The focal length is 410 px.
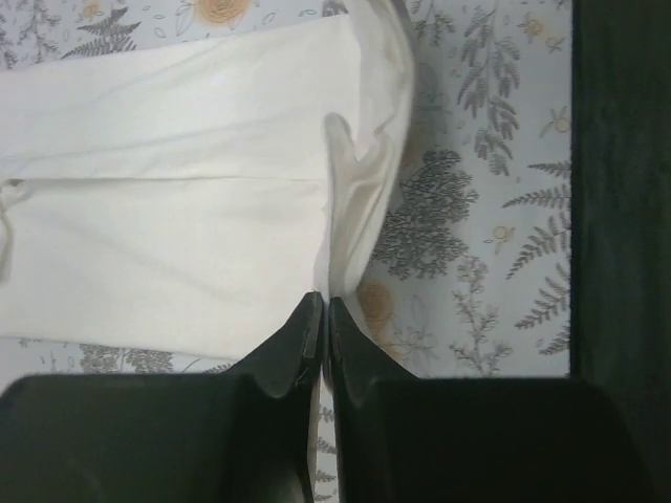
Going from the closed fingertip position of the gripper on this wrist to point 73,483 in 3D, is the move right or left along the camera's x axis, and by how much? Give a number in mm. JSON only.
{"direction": "left", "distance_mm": 17}

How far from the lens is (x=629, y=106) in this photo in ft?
0.767

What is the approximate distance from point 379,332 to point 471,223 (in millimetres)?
88

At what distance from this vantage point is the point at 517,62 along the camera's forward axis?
25.1 centimetres

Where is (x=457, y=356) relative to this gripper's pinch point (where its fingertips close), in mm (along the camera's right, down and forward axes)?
(80, 43, 98)

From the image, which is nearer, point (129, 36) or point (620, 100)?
point (620, 100)

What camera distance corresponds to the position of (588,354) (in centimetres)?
23.0

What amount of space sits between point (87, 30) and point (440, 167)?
0.308 m

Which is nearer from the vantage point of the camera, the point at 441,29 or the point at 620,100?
the point at 620,100

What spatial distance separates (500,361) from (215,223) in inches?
8.16

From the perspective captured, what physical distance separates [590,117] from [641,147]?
0.032 meters

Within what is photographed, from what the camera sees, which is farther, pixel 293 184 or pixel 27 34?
pixel 27 34

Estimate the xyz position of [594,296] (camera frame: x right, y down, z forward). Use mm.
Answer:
(152, 23, 231)

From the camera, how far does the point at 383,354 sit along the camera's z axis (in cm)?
9.2

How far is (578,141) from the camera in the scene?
9.42 inches

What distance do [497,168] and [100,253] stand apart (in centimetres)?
29.2

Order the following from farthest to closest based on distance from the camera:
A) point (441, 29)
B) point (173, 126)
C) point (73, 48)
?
point (73, 48), point (173, 126), point (441, 29)

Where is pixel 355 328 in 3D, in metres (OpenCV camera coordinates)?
(0.008, 0.019, 0.108)

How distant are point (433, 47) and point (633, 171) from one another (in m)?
0.140

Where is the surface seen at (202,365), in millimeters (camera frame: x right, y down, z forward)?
(-87, 77, 288)

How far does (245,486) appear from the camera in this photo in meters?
0.035

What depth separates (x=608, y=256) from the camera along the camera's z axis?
9.10 inches

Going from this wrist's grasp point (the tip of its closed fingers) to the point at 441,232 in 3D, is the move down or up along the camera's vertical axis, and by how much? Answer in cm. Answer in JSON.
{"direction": "up", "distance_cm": 3.2}

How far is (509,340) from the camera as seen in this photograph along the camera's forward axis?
9.49 inches

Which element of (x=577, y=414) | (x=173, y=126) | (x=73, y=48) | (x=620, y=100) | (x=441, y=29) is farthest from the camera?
(x=73, y=48)

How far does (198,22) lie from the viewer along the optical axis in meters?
0.309

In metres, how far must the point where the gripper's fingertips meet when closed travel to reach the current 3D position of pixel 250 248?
0.148
